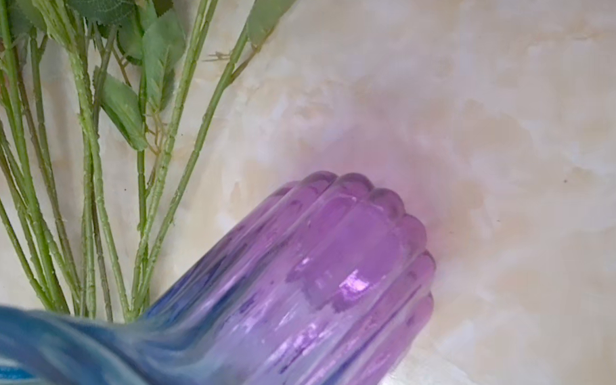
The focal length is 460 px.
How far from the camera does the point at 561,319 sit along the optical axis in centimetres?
24.4

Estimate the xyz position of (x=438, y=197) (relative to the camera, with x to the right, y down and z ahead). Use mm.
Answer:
(69, 4, 258)

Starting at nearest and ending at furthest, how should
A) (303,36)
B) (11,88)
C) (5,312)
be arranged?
(5,312) → (303,36) → (11,88)

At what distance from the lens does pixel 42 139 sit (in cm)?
33.7

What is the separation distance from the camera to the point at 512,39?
0.796 feet

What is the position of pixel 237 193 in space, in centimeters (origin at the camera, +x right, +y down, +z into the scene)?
(-4.7, 0.2, 29.7)

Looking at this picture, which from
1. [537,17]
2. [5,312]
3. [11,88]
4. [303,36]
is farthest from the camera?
[11,88]

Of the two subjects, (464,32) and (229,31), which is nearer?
(464,32)

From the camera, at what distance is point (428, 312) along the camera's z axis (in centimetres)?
26.0

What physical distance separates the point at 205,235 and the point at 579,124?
0.219m

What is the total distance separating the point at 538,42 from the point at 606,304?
0.124 metres

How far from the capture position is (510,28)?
0.796ft

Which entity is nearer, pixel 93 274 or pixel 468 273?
pixel 468 273

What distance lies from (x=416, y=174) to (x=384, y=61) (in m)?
0.061

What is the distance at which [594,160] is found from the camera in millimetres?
236

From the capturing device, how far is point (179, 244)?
315mm

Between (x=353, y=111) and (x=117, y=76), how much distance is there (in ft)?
0.534

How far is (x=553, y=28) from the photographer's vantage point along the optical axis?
237mm

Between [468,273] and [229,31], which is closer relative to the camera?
[468,273]

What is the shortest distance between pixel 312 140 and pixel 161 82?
105 millimetres

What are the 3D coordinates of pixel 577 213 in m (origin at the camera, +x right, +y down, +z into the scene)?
(0.129, 0.011, 0.239)

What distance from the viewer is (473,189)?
253 mm

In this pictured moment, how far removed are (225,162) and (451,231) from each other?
0.469ft
